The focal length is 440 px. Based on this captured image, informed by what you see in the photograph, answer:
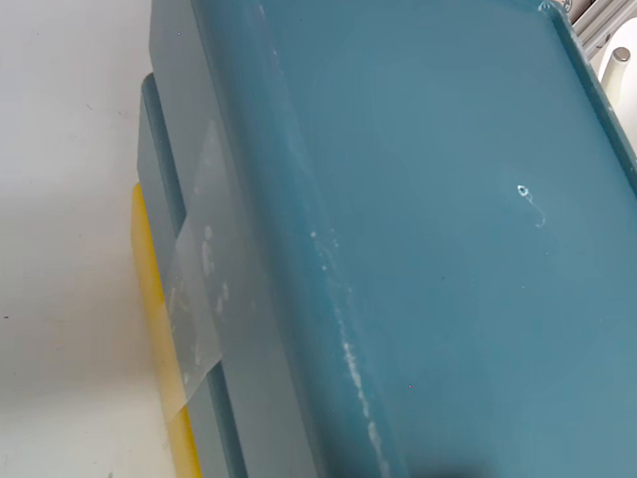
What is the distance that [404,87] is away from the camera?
5.73 inches

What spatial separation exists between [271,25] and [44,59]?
0.298 metres

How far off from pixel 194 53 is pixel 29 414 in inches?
8.76

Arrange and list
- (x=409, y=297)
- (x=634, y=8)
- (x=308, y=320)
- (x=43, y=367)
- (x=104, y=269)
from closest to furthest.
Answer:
(x=308, y=320)
(x=409, y=297)
(x=43, y=367)
(x=104, y=269)
(x=634, y=8)

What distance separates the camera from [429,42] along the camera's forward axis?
0.530 feet

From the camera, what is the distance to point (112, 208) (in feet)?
1.081

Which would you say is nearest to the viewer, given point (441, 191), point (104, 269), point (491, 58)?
point (441, 191)

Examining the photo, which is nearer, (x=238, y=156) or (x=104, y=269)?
(x=238, y=156)

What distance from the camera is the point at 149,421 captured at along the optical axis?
0.277m

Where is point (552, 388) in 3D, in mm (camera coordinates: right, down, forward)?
(68, 41, 114)

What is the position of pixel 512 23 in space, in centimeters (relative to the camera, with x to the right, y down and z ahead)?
(9.0, -9.3, 19.6)

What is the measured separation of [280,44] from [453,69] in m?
0.068

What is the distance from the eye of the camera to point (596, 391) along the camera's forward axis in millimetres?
120

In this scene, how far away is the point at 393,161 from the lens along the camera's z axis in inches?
5.12

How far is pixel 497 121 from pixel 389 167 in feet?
0.197

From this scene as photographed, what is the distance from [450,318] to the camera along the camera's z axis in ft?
0.368

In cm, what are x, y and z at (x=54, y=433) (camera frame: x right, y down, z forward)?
(-13.7, 9.9, 26.1)

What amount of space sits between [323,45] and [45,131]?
270mm

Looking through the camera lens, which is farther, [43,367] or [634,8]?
[634,8]

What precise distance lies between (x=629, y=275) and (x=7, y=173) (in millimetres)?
353

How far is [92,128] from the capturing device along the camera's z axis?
35.3 cm

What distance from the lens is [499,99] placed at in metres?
0.166
